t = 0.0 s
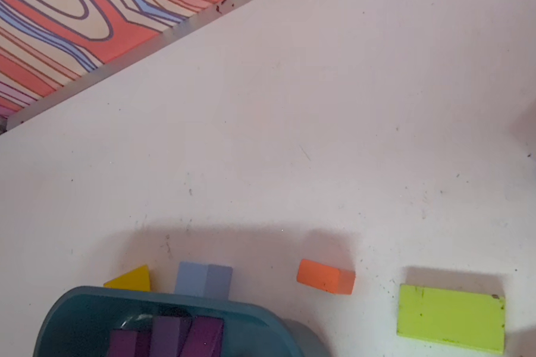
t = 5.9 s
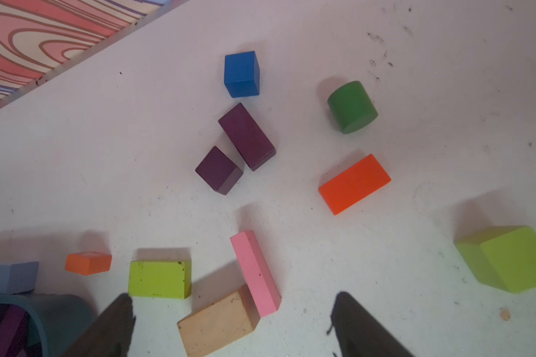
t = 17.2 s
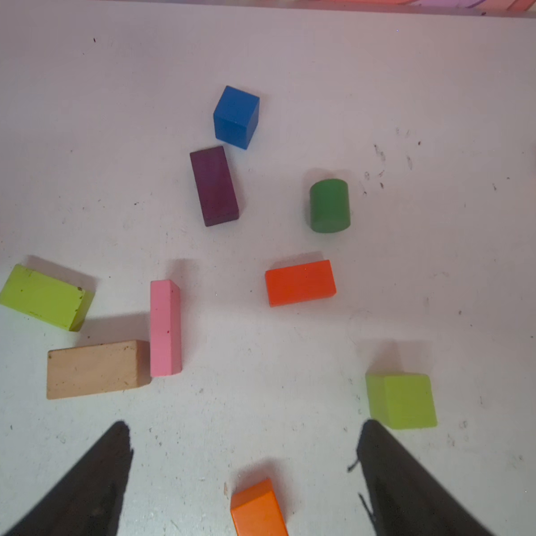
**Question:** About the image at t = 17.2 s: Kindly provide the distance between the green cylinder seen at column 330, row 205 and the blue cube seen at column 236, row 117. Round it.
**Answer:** around 4in

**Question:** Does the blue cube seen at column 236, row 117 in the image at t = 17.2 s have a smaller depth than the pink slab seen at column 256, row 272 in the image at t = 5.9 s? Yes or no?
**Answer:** no

